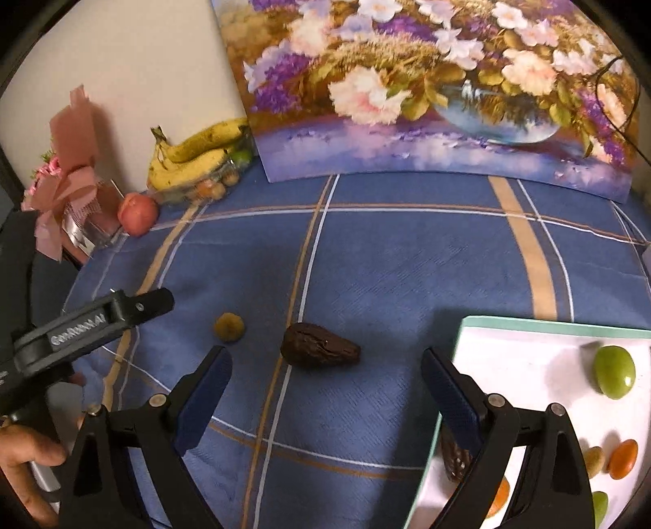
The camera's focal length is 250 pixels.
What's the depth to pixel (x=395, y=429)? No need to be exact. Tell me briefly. Around 136mm.
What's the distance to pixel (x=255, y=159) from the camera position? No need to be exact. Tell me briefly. Estimated at 376mm.
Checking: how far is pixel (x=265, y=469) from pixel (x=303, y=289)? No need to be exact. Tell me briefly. I'd say 149mm.
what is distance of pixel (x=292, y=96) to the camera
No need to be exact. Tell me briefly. About 231mm from the camera.
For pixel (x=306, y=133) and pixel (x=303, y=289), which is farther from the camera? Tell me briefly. Pixel (x=306, y=133) sits farther back.
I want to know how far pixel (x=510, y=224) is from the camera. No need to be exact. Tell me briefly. About 189mm.
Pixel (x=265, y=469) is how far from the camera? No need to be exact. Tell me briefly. 136mm from the camera.
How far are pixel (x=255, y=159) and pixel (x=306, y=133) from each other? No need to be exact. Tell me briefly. It comes to 149mm.
